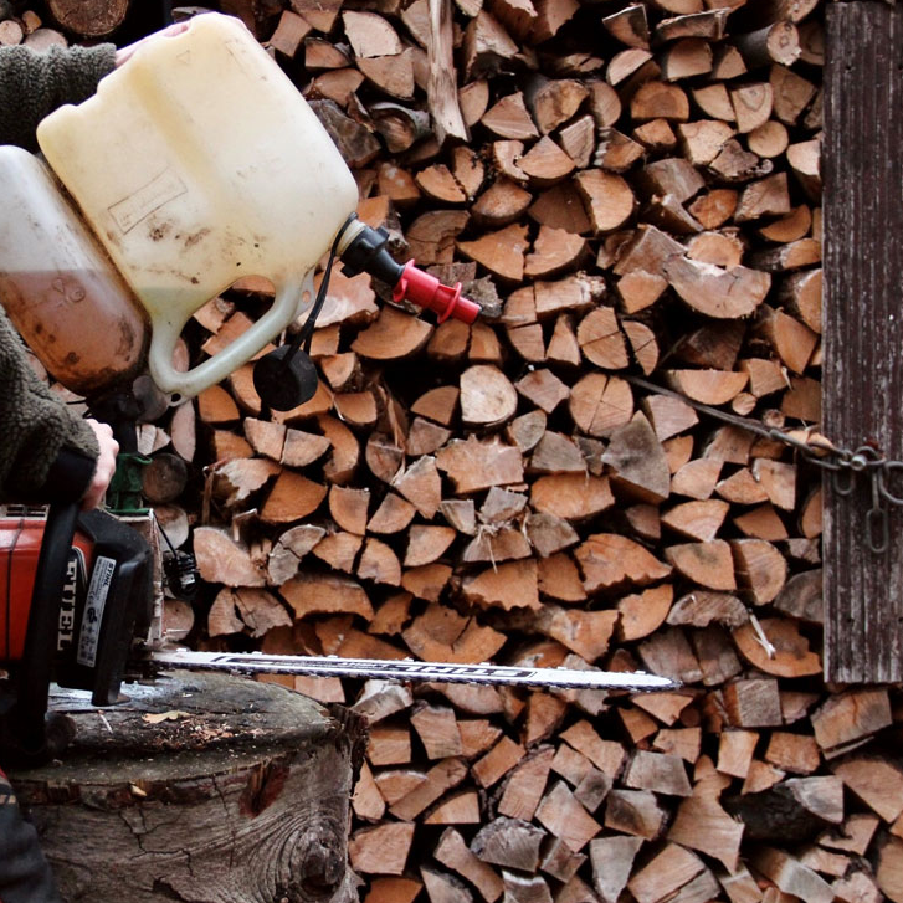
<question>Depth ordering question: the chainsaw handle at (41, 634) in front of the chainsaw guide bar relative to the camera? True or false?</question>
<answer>True.</answer>
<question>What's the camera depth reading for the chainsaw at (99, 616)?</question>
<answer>About 131 centimeters.</answer>
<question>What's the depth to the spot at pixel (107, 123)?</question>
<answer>About 138 centimeters.</answer>
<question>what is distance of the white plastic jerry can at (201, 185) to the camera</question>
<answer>About 138 centimeters.</answer>
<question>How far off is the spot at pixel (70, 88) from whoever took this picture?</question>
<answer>About 142 centimeters.</answer>
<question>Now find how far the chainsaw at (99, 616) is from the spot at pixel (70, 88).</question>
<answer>About 43 centimeters.</answer>
